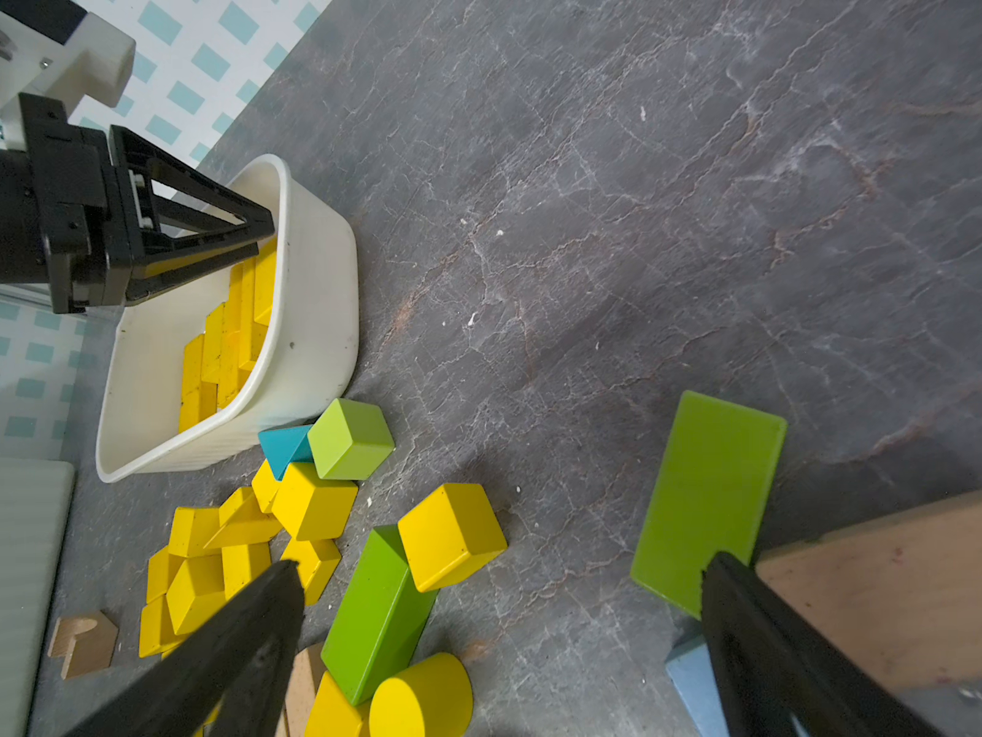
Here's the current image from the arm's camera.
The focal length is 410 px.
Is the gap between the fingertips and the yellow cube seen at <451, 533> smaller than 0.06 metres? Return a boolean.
false
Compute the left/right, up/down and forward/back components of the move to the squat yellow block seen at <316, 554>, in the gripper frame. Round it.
0.10 metres to the left, 0.11 metres down, 0.10 metres forward
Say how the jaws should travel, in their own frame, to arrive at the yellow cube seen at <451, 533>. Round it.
0.02 metres to the left, 0.05 metres down, 0.06 metres forward
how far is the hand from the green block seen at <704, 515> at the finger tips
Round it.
0.07 metres
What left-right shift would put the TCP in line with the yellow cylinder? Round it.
0.03 metres to the left
